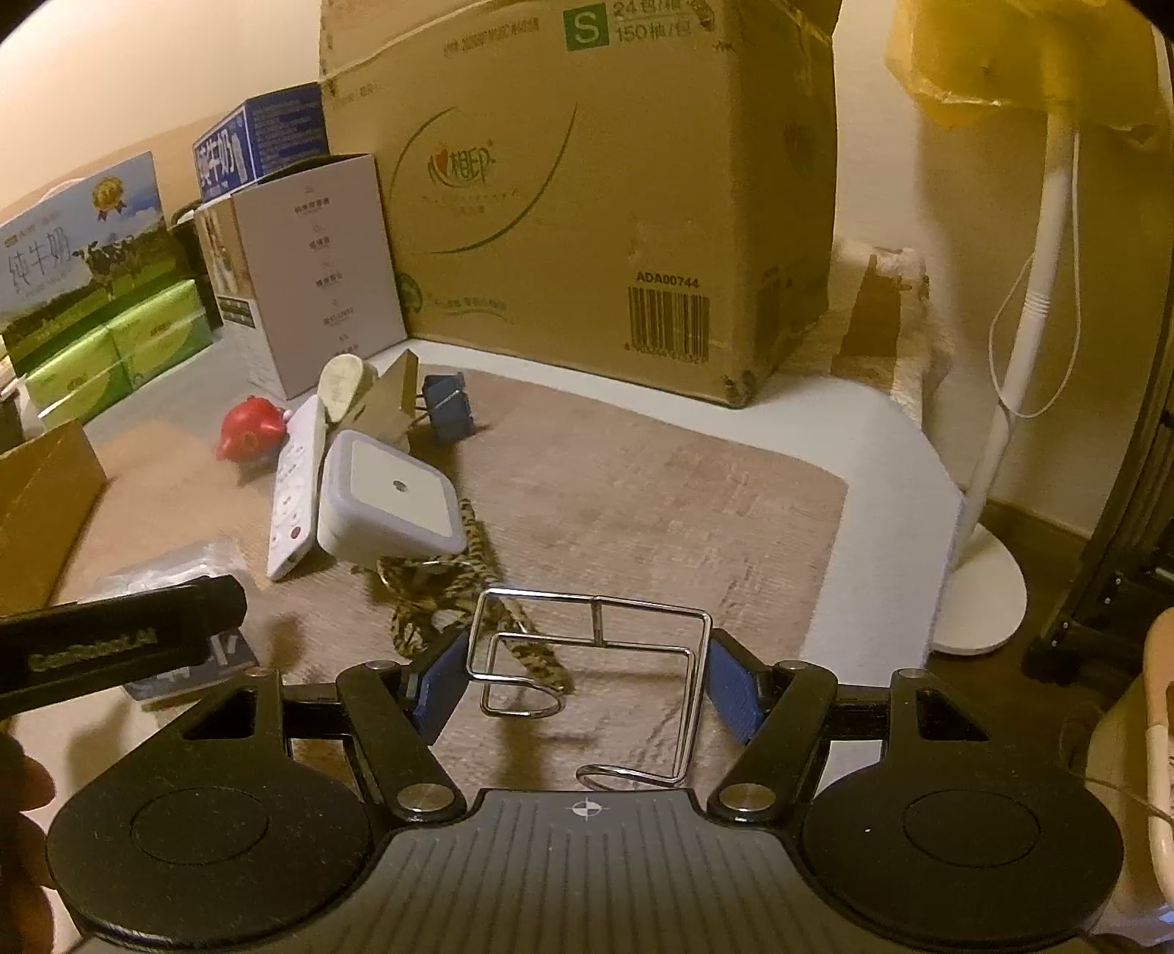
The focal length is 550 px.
**Question:** The blue clip seen at (446,402) is the destination. Which way should the red toy seen at (250,432) be pushed: left or right?
**Answer:** right

**Question:** Is the blue clip seen at (446,402) narrow enough for a 40 millimeters grip? (yes/no)
**Answer:** yes

**Question:** which way should the white remote seen at (295,488) move sideways to be horizontally centered in the image? one word please.
**Answer:** right

